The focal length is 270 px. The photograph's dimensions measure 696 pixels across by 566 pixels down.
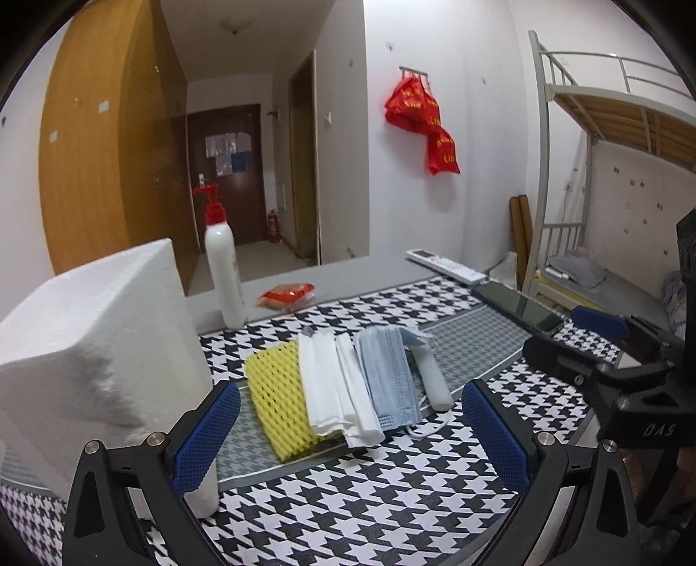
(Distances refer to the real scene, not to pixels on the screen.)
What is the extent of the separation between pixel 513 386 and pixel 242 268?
2891mm

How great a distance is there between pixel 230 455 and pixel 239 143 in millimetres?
3863

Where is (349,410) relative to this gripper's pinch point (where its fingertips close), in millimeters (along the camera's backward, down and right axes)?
(-56, 45, 0)

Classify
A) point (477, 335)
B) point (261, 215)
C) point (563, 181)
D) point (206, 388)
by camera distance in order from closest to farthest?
point (206, 388), point (477, 335), point (563, 181), point (261, 215)

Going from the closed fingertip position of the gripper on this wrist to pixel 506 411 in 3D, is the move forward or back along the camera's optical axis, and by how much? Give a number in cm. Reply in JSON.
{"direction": "back", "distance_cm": 5.4}

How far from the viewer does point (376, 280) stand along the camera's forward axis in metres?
0.49

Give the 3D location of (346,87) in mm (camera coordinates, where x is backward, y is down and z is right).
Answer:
(-1199, -1266, -19)

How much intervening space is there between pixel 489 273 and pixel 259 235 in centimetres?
309.8

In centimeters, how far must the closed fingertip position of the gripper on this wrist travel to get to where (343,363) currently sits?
10.5

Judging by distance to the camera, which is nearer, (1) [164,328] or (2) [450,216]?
(1) [164,328]

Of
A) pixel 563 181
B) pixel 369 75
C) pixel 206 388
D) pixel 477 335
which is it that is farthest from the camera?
pixel 563 181

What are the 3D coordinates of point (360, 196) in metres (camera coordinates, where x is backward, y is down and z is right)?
(-1.413, -0.592, 0.057)

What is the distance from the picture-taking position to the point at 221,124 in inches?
106.84

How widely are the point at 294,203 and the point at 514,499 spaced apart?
288.3 centimetres

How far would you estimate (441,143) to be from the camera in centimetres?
125.2

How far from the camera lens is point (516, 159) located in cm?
167.6

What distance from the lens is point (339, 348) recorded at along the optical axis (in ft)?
0.83

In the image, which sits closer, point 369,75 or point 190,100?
point 369,75

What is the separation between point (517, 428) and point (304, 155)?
9.369 ft

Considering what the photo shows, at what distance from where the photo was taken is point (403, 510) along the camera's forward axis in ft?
0.47

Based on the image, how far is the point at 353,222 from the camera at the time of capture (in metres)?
1.57

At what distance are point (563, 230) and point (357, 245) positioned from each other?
1413 millimetres

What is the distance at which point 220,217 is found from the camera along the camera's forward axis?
30.6cm

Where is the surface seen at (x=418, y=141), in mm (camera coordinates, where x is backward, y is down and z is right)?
(-1284, -914, 388)

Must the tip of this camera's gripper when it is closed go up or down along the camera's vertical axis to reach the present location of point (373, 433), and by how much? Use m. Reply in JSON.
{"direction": "down", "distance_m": 0.059}

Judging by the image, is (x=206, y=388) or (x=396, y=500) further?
(x=206, y=388)

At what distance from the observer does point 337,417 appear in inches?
7.14
